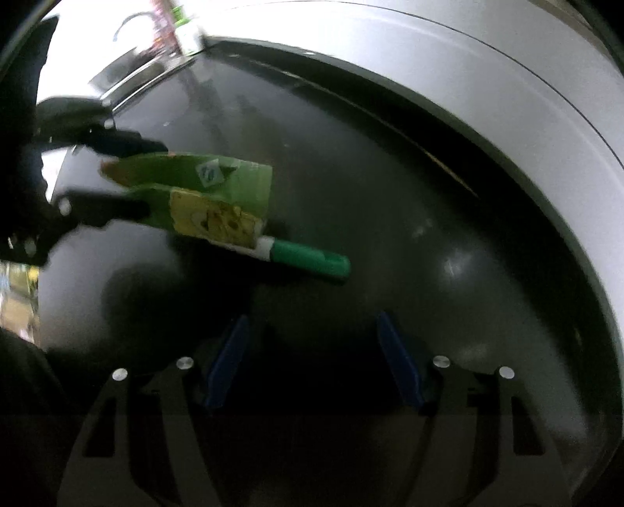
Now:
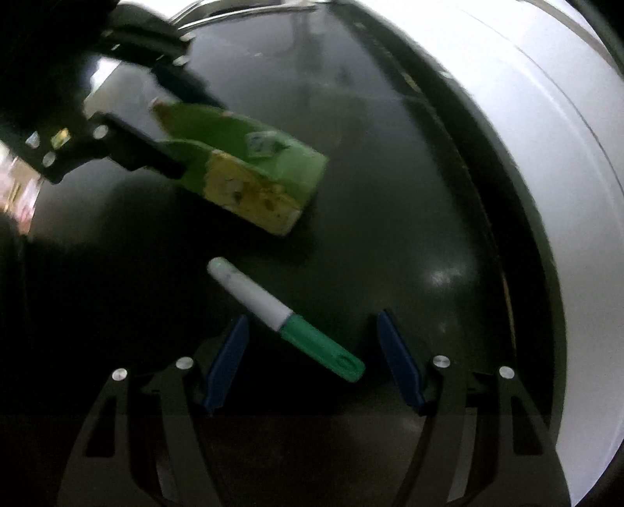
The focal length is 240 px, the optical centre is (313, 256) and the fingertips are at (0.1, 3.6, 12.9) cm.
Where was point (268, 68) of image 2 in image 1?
[182, 127]
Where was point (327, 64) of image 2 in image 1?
[224, 100]
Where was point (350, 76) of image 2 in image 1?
[247, 98]
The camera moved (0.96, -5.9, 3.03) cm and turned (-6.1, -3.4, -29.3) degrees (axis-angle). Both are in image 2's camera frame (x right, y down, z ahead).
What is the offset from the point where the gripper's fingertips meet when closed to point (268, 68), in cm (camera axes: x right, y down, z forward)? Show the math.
Match in image 1: (182, 127)
Lens distortion: too large to triangulate
Depth by eye ≈ 20.3 cm
Right of the camera ≈ -5.0 cm
Down from the camera ≈ -20.9 cm
From the fingertips = (right, down, depth) - fingertips = (-5.0, -20.9, 20.3) - (0.1, 3.6, 12.9) = (-5.1, -24.5, 7.4) cm
Between the fingers? no
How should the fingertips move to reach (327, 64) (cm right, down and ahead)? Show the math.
Match in image 1: (224, 100)
Lens distortion: too large to triangulate
Depth by eye ≈ 20.9 cm
Right of the camera ≈ 1.5 cm
Down from the camera ≈ -22.0 cm
From the fingertips = (right, down, depth) - fingertips = (1.5, -22.0, 20.9) - (0.1, 3.6, 12.9) = (1.4, -25.6, 8.0) cm
Between the fingers? no
